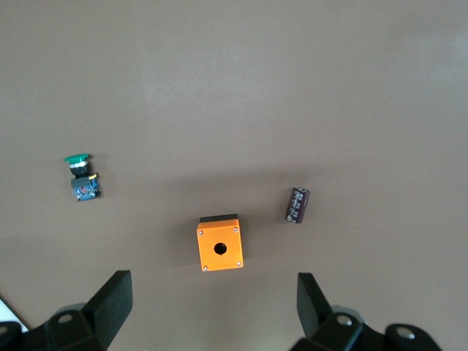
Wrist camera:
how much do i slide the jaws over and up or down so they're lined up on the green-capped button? 9.9 inches to the left and 0.8 inches up.
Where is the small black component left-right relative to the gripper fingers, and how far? About 4.9 inches to the right, I think.
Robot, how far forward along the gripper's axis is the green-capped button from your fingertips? Estimated 13.0 inches.
